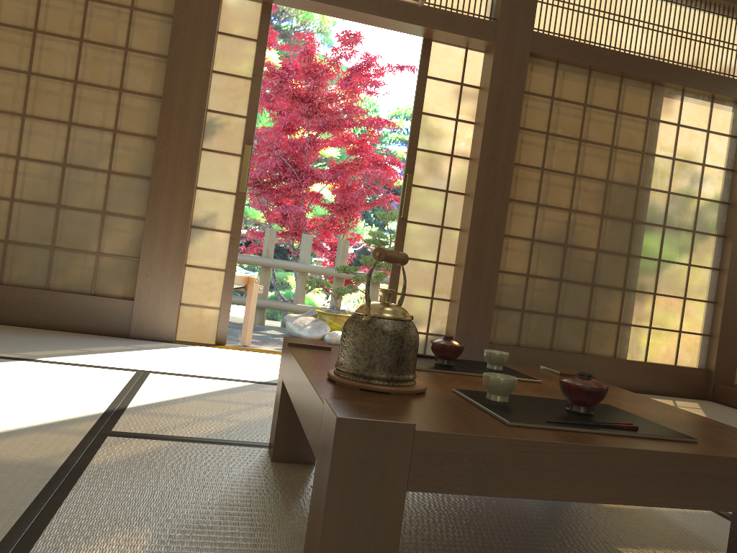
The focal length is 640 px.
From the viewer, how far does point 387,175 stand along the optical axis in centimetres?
811

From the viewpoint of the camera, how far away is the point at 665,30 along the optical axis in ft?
15.2

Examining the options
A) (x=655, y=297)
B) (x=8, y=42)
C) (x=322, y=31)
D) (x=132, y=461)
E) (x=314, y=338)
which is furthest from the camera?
(x=322, y=31)

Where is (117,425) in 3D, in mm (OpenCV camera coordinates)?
(-782, 466, 1990)

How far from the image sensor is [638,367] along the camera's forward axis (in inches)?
182

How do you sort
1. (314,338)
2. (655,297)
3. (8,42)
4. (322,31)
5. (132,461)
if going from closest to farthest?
(132,461) → (8,42) → (655,297) → (314,338) → (322,31)

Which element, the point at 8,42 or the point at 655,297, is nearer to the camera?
the point at 8,42

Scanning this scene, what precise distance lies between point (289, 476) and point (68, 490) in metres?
0.56

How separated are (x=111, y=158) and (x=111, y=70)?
0.53 meters

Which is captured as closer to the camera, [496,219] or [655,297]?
[496,219]

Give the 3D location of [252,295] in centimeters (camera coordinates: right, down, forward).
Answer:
(-89, 15, 493)

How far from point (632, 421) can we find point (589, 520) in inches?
20.9

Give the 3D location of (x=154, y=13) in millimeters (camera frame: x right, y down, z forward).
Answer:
(-1302, -1600, 3881)

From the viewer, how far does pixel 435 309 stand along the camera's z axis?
4.45m

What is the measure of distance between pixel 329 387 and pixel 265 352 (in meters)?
2.86

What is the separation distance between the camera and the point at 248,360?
361 cm

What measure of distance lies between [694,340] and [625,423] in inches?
158

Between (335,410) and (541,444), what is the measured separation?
0.35m

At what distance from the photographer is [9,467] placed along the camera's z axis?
5.01 ft

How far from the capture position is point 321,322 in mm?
5995

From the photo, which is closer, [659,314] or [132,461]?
[132,461]

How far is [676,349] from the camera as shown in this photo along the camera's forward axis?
187 inches

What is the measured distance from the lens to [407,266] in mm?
4393
